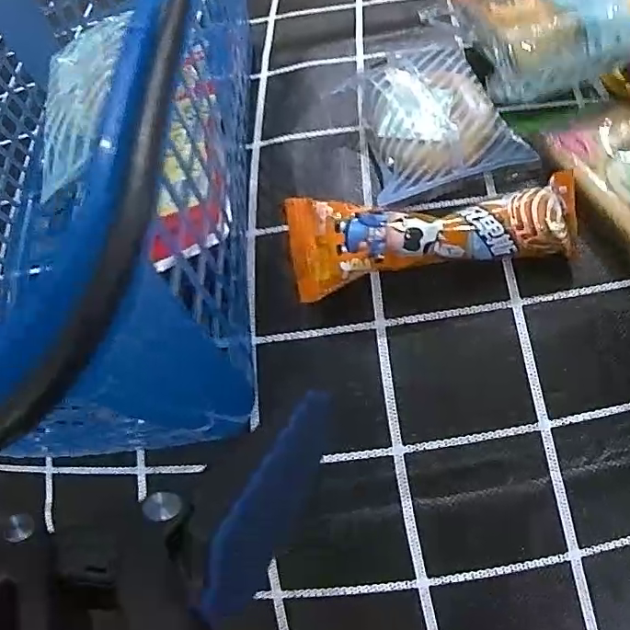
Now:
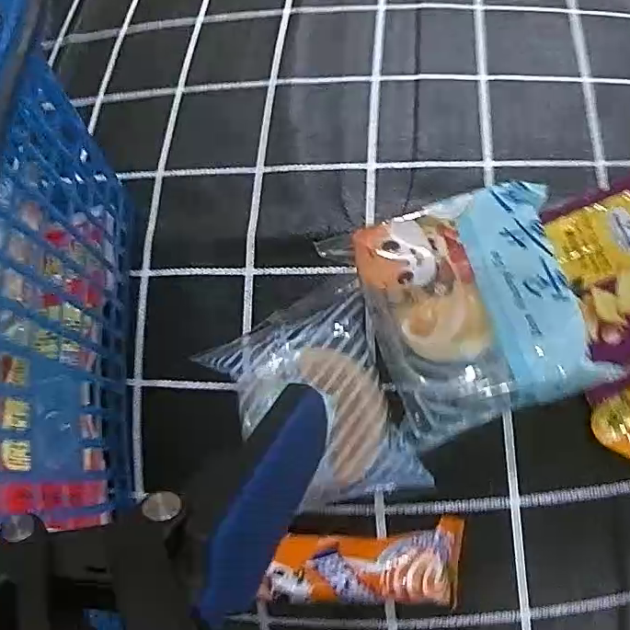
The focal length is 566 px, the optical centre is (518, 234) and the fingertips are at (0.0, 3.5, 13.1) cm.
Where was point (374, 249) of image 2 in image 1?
out of view
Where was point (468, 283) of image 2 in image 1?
out of view
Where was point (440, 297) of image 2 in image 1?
[517, 1]
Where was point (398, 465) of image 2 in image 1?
[503, 143]
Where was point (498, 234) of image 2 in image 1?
out of view
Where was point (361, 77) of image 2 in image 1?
out of view
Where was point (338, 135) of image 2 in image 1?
out of view
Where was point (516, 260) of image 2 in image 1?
out of view
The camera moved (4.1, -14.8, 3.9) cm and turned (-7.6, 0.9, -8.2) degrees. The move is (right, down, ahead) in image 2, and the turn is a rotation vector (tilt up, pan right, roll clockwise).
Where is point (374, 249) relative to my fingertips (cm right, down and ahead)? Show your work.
Same point in image 1: out of view, so can't triangulate
Depth by eye ~ 18.6 cm
Right of the camera = (x - centre x) * depth / focal length = (374 - 518) * 18.6 / 566 = -4.7 cm
Down from the camera = (y - centre y) * depth / focal length = (249 - 234) * 18.6 / 566 = 0.5 cm
Offset = (right, down, depth) - fingertips = (-4.7, 0.5, 18.6) - (0.0, 3.5, 13.1) = (-4.7, -3.0, 5.5) cm
Between the fingers? no
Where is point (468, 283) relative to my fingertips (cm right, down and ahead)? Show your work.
Same point in image 1: out of view, so can't triangulate
Depth by eye ~ 18.2 cm
Right of the camera = (x - centre x) * depth / focal length = (468 - 518) * 18.2 / 566 = -1.6 cm
Down from the camera = (y - centre y) * depth / focal length = (283 - 234) * 18.2 / 566 = 1.6 cm
Offset = (right, down, depth) - fingertips = (-1.6, 1.6, 18.2) - (0.0, 3.5, 13.1) = (-1.6, -1.9, 5.1) cm
Between the fingers? no
